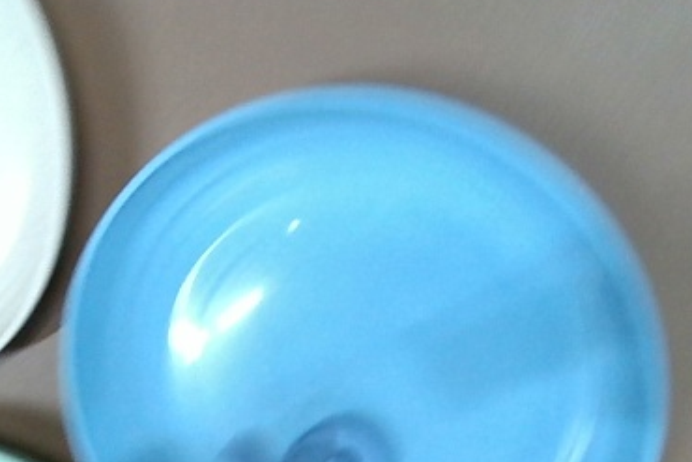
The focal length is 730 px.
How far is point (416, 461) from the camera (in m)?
0.26
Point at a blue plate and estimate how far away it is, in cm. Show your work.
Pixel: (361, 339)
Endpoints: (64, 382), (664, 358)
Apparent size = sqrt((664 - 64)**2 + (382 - 358)**2) = 600 px
Real size ~ 20.3 cm
Distance = focal length * real size / apparent size = 730 * 20.3 / 600 = 24.7 cm
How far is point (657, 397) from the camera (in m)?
0.22
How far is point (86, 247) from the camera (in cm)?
27.4
